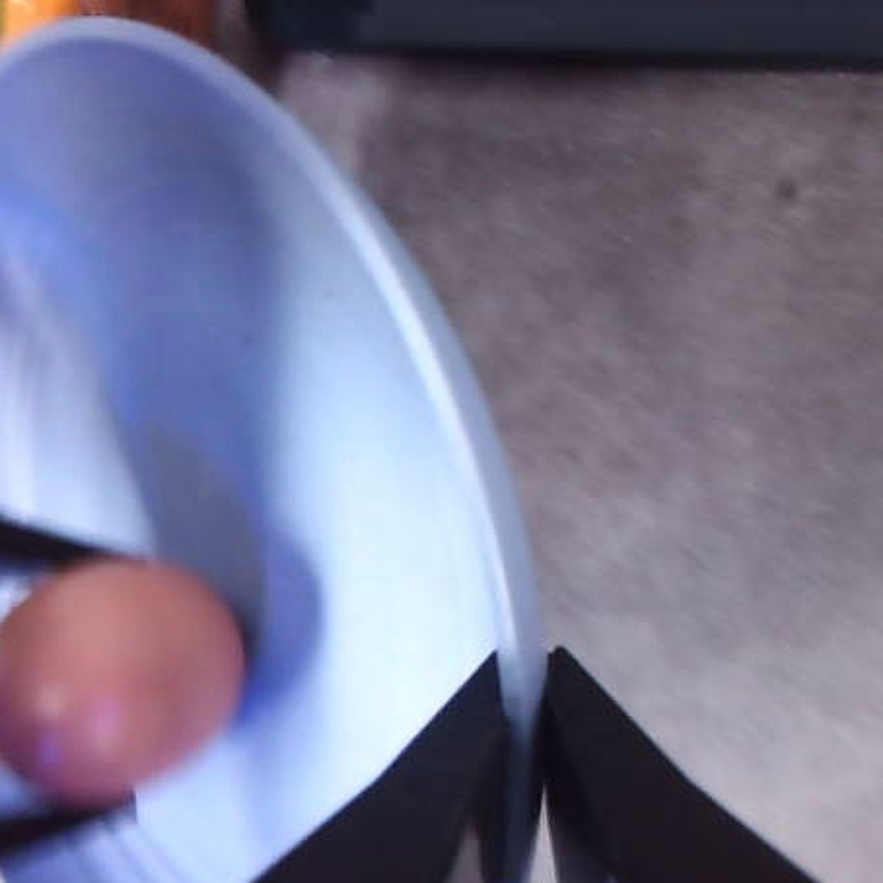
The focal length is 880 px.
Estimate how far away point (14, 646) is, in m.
0.159
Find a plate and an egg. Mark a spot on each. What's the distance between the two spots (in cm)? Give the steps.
Plate: pixel (179, 331), depth ≈ 16.9 cm
Egg: pixel (105, 681), depth ≈ 15.6 cm
Offset in the image plane ≈ 6.4 cm
Depth offset = 16.9 - 15.6 = 1.3 cm
Total distance = sqrt(offset in the image plane^2 + depth offset^2) = sqrt(6.4^2 + 1.3^2) = 6.5 cm
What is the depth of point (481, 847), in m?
0.083
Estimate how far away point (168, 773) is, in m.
0.166
